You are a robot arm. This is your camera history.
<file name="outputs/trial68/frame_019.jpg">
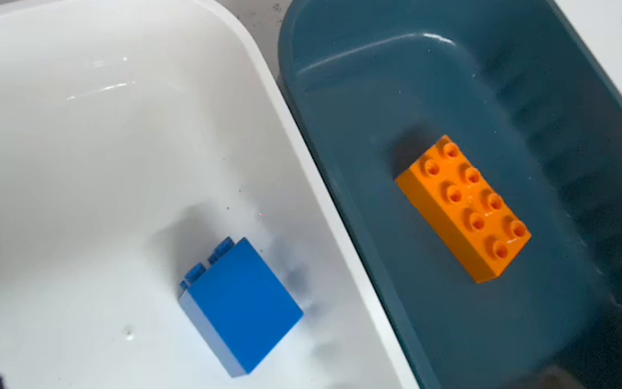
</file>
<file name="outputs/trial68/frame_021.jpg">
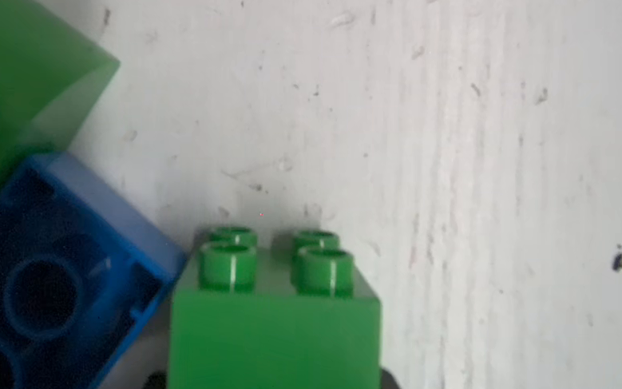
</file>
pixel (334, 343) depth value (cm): 8.5
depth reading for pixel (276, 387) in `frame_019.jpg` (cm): 25.1
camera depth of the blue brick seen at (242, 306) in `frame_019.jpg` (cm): 22.5
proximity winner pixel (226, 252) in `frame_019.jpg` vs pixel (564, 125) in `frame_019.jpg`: pixel (226, 252) in `frame_019.jpg`
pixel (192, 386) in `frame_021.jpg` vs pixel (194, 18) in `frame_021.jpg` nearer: pixel (192, 386) in `frame_021.jpg`
